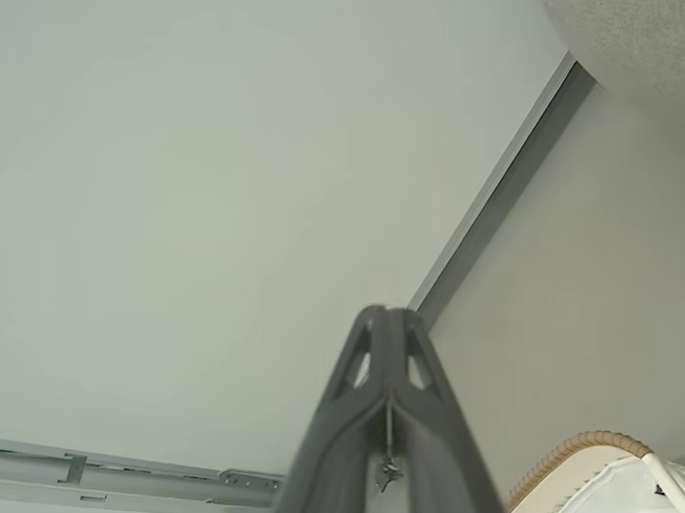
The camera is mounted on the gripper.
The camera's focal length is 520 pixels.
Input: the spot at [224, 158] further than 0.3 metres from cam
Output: Yes
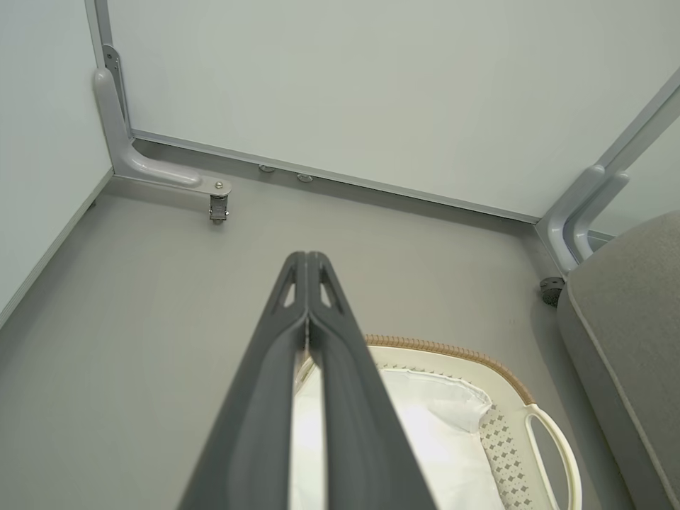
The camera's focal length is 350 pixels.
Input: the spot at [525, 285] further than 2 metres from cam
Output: No
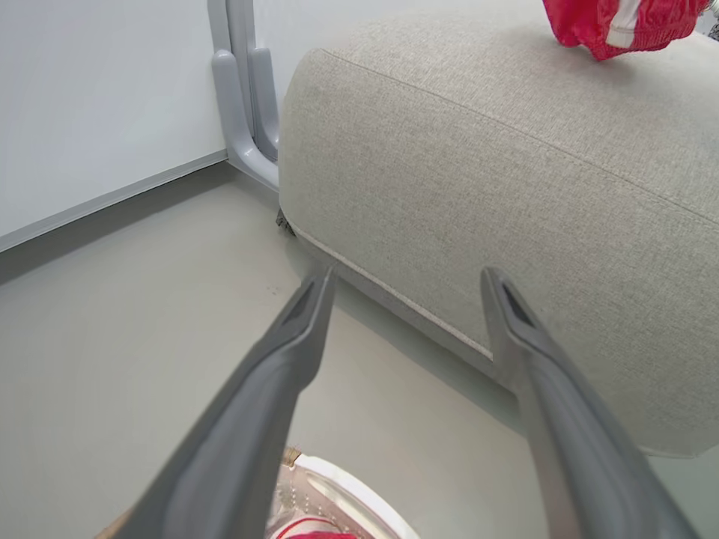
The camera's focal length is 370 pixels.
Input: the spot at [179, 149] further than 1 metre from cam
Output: No
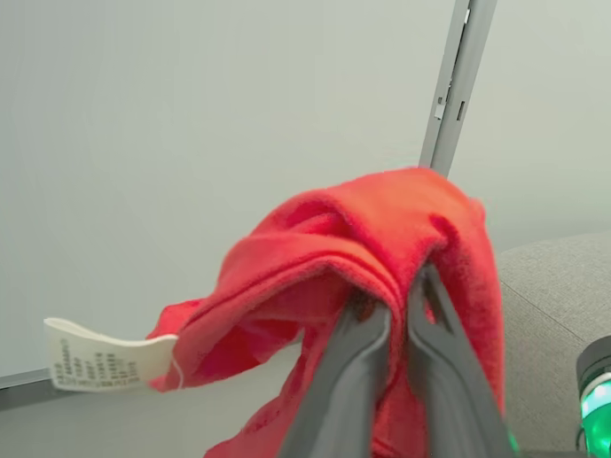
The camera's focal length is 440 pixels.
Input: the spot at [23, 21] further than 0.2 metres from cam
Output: Yes
